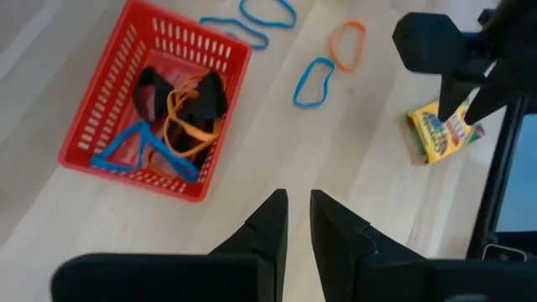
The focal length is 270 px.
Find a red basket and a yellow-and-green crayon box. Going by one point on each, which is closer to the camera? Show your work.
Red basket: pixel (159, 40), depth ≈ 27.1 cm
Yellow-and-green crayon box: pixel (440, 138), depth ≈ 35.5 cm
Depths: 27.1 < 35.5
Closer to the camera: red basket
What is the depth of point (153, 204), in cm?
26.7
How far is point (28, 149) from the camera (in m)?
0.246
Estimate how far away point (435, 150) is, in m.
0.351
